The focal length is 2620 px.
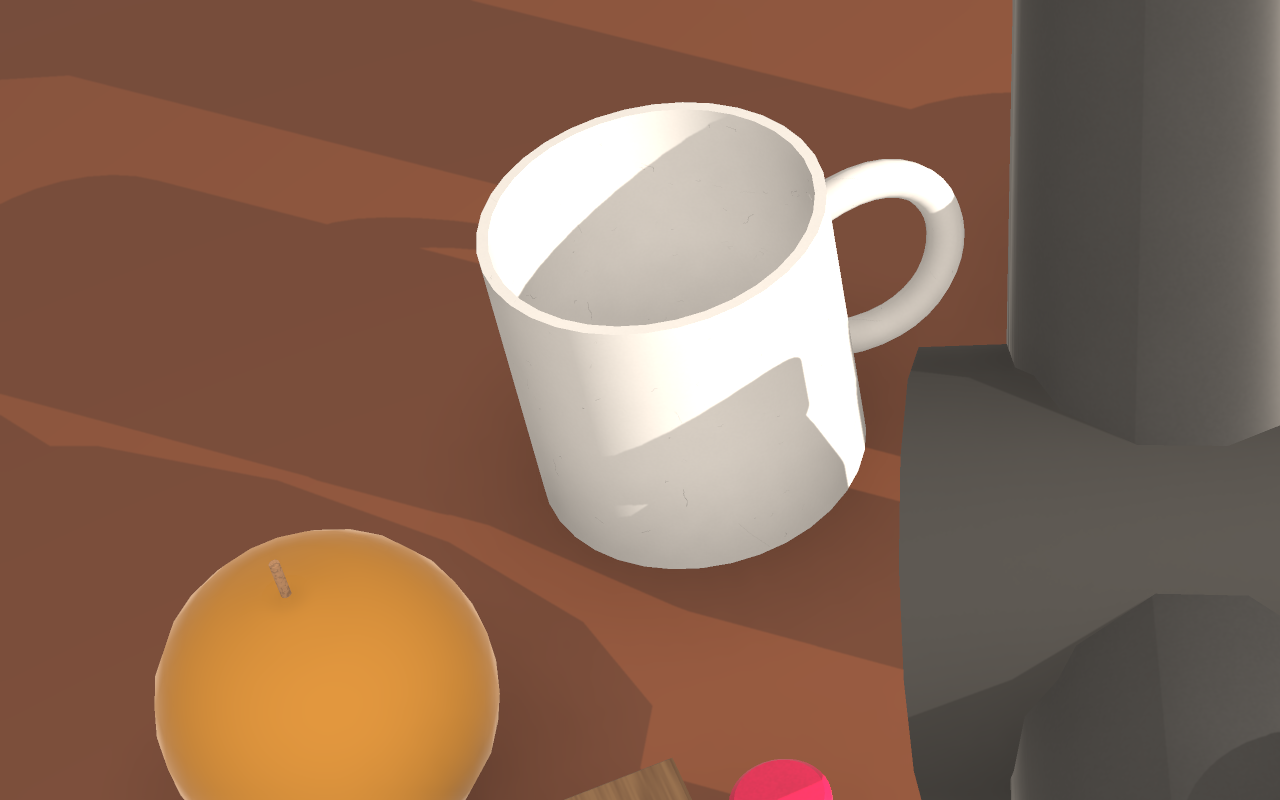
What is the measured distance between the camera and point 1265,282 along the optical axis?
0.448m

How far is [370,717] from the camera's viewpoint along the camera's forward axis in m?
0.582

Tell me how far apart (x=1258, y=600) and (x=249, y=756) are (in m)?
0.241

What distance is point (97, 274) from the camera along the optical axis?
814mm

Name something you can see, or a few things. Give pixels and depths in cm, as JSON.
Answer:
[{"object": "mug", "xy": [721, 383], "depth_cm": 63.8}]

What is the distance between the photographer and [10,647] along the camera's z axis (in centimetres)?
70.4

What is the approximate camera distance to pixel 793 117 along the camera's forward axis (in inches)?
31.86

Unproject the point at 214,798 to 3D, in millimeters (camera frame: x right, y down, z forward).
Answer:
(-96, 90, 593)

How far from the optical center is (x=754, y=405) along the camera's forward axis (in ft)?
2.121

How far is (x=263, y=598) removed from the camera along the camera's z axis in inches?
23.42

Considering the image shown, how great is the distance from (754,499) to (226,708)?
153mm

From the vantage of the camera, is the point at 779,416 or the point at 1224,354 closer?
the point at 1224,354

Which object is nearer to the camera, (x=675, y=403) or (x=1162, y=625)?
(x=1162, y=625)

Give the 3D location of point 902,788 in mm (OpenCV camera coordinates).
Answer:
(62, 92, 618)

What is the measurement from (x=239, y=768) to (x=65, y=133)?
13.75 inches

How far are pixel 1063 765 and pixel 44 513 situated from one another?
1.262ft

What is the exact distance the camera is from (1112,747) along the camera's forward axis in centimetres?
43.3

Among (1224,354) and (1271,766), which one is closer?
(1271,766)
